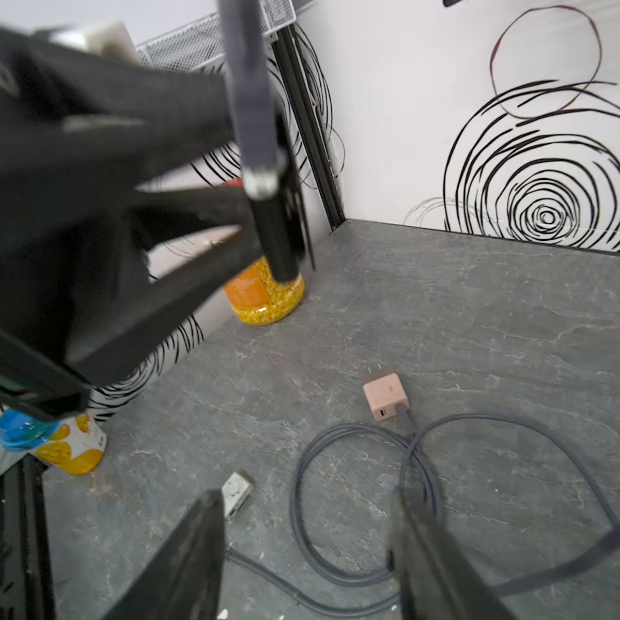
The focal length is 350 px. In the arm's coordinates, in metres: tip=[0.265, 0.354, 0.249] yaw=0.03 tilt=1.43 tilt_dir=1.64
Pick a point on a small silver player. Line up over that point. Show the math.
Small silver player: at (236, 491)
Spot straight below the gripper: below the picture
Offset right in the picture ≈ -0.157 m
Offset up in the picture ≈ 0.152 m
Picture right, in the arm's axes = (cos(yaw), sin(yaw)) = (cos(0.03), sin(0.03)) = (1.000, 0.030)
Picture up, in the arm's axes = (-sin(yaw), cos(yaw)) = (-0.030, 1.000)
Move = offset right × picture right + offset up × picture up = -0.157 × (1.000, 0.030) + 0.152 × (-0.030, 1.000) = (-0.162, 0.147) m
New position = tip + move = (0.265, 0.354) + (-0.162, 0.147) = (0.103, 0.501) m
Distance to move = √((-0.162)² + 0.147²) = 0.219 m
Lined up before the move (within 0.02 m)? 0.219 ≥ 0.02, so no
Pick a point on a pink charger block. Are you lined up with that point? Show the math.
Pink charger block: at (384, 397)
Spot straight below the gripper: below the picture
Offset right in the picture ≈ 0.017 m
Offset up in the picture ≈ 0.210 m
Picture right, in the arm's axes = (cos(yaw), sin(yaw)) = (cos(0.03), sin(0.03)) = (1.000, 0.030)
Picture up, in the arm's axes = (-sin(yaw), cos(yaw)) = (-0.030, 1.000)
Move = offset right × picture right + offset up × picture up = 0.017 × (1.000, 0.030) + 0.210 × (-0.030, 1.000) = (0.011, 0.211) m
New position = tip + move = (0.265, 0.354) + (0.011, 0.211) = (0.276, 0.565) m
Distance to move = √(0.011² + 0.211²) = 0.211 m
Lined up (within 0.02 m)? 0.211 ≥ 0.02, so no
